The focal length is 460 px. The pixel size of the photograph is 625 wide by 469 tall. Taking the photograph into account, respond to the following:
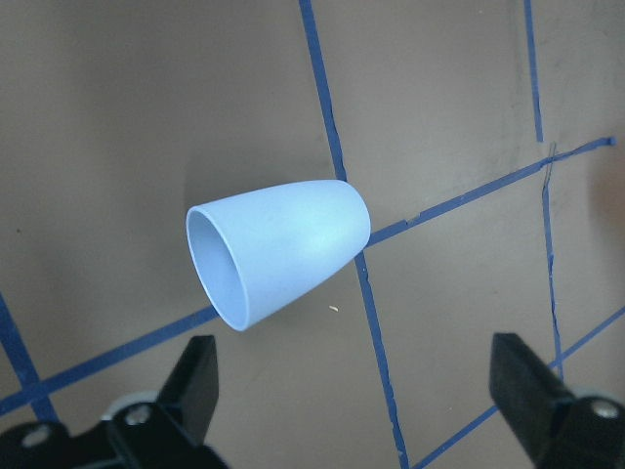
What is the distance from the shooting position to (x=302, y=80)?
1.080 ft

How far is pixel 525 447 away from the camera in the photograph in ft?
0.393

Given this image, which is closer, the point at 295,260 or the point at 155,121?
the point at 295,260

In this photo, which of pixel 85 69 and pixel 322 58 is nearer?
pixel 85 69

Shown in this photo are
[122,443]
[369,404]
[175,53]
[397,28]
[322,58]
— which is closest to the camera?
[122,443]

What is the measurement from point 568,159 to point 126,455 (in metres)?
0.532

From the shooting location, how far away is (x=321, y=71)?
0.336 metres

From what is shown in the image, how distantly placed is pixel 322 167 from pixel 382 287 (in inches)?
4.68

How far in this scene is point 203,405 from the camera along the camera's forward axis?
0.129 m

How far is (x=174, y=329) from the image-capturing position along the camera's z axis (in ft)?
1.008

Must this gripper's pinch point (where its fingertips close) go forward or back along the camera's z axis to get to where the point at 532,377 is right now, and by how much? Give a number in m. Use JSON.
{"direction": "back", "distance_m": 0.044}

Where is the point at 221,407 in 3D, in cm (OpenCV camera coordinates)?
(-7.2, 12.8, 33.2)

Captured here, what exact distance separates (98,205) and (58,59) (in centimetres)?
8.4

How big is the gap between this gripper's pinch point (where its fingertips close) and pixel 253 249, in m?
0.105

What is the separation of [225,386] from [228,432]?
0.037m

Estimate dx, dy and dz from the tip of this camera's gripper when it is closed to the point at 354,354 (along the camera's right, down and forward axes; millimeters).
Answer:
(18, 64, 229)

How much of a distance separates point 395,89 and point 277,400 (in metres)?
0.265

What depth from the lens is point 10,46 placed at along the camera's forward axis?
242mm

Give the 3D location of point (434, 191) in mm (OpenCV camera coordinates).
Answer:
(101, -37, 408)

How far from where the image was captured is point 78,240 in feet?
0.890

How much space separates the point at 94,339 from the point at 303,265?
0.139 meters

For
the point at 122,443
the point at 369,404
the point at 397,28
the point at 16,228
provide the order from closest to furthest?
the point at 122,443 < the point at 16,228 < the point at 397,28 < the point at 369,404

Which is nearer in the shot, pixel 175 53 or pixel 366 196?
pixel 175 53

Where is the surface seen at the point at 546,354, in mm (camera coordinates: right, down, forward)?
(263, 142, 532)

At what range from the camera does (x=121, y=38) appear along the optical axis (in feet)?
0.879

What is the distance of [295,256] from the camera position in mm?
263

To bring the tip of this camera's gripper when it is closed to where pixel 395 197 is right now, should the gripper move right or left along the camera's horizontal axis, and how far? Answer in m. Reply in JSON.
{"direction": "right", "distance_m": 0.052}
